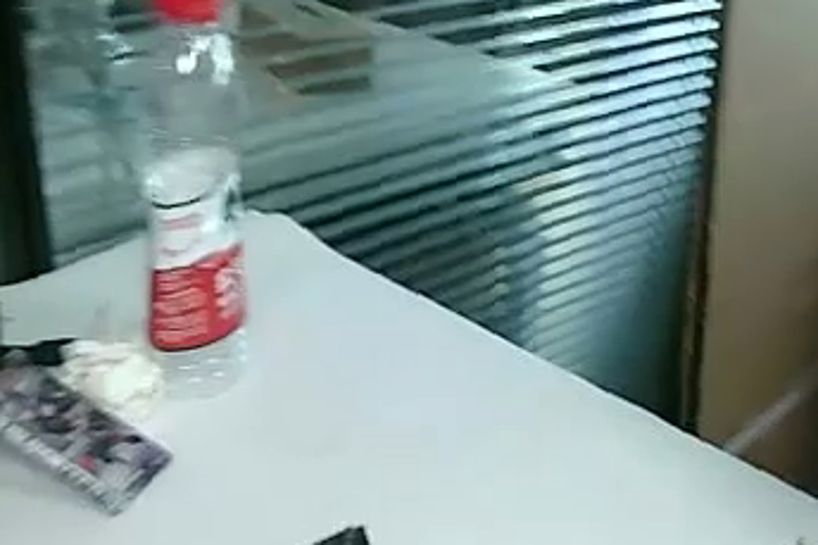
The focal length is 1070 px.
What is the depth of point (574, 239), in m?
1.18
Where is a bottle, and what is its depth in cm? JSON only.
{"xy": [198, 341], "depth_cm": 57.6}
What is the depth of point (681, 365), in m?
1.20
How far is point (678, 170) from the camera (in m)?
1.27
